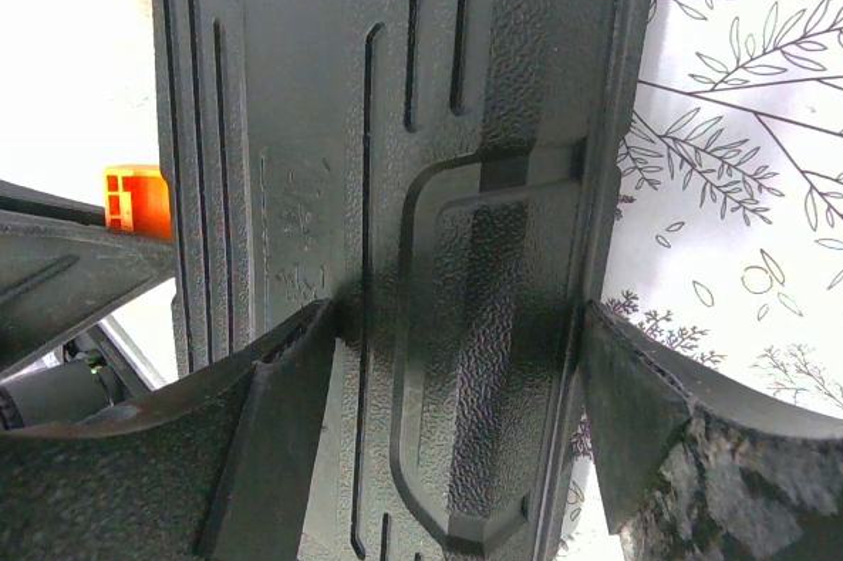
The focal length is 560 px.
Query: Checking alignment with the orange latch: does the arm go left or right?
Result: Left
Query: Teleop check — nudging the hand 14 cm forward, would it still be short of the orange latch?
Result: No
